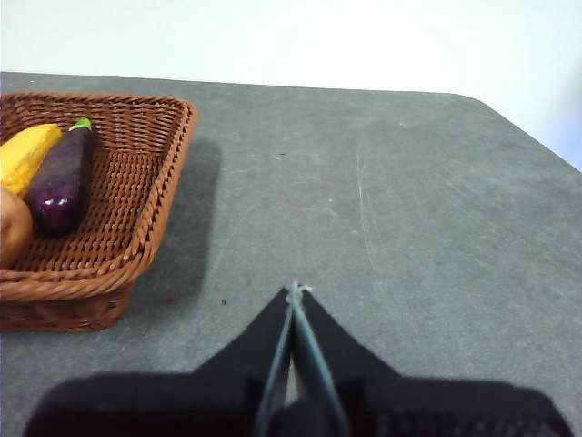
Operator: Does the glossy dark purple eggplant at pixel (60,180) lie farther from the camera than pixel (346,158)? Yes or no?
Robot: no
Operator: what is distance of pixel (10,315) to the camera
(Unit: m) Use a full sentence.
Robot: From the viewpoint of this photo, pixel (10,315) is 0.232 meters away.
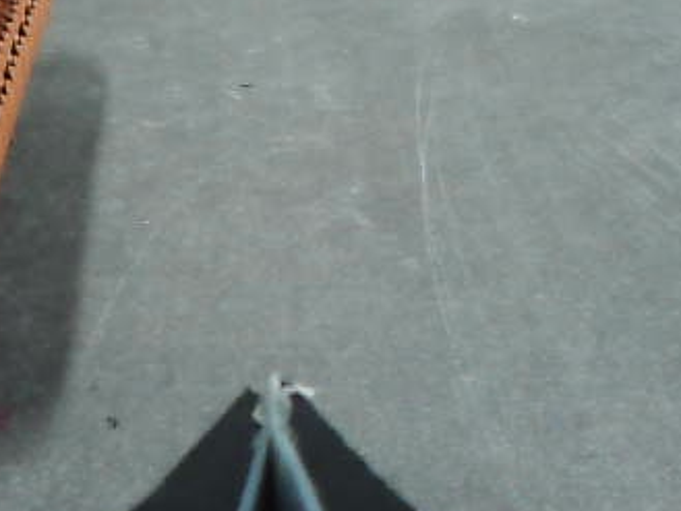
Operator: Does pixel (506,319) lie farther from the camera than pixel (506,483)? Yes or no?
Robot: yes
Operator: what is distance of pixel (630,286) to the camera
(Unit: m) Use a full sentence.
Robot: From the viewpoint of this photo, pixel (630,286) is 0.377 meters away.
